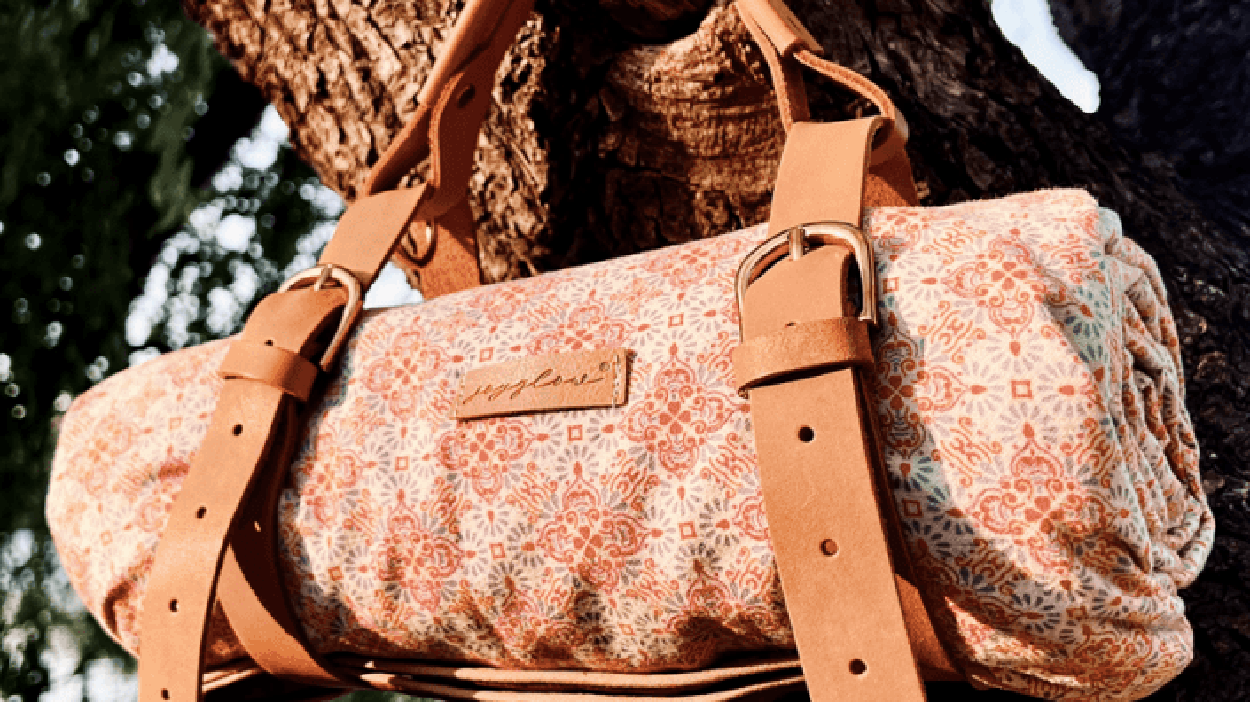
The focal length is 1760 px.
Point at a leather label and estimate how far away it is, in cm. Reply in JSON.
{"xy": [548, 383], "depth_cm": 58.8}
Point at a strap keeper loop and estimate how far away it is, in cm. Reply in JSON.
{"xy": [800, 351], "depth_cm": 53.0}
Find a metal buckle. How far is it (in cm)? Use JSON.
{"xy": [804, 247], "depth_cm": 56.3}
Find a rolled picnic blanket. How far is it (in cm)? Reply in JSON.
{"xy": [679, 470], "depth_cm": 56.2}
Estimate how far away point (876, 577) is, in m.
0.523
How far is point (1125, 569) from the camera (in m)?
0.519
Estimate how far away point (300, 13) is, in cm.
82.2
